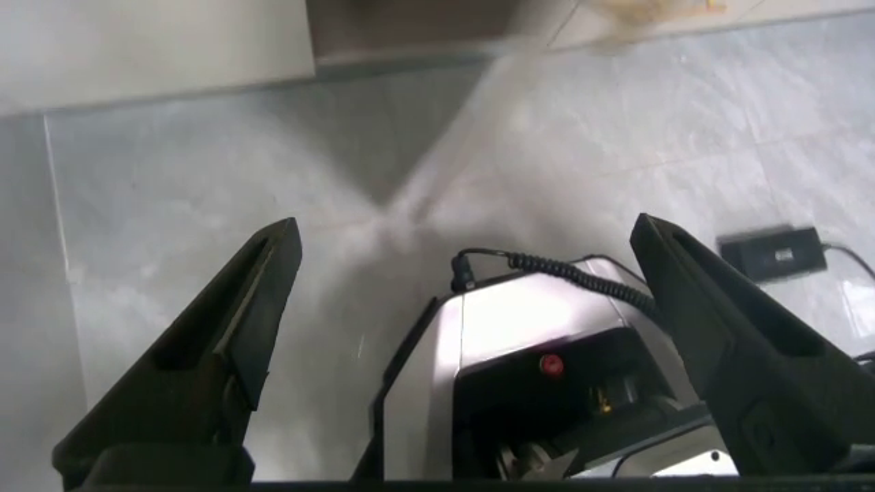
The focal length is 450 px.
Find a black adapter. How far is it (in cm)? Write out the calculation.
Location: (773, 252)
Edge pixels: (771, 229), (779, 279)
Apparent size = √((779 − 771)² + (279 − 229)²) = 51 px
Physical size ≈ 10.3 cm
Distance = focal length × physical size ÷ apparent size = 450 × 10.3 ÷ 51 = 90.9 cm
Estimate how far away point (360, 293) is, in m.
0.767
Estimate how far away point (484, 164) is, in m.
0.838
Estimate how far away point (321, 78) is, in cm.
79.0
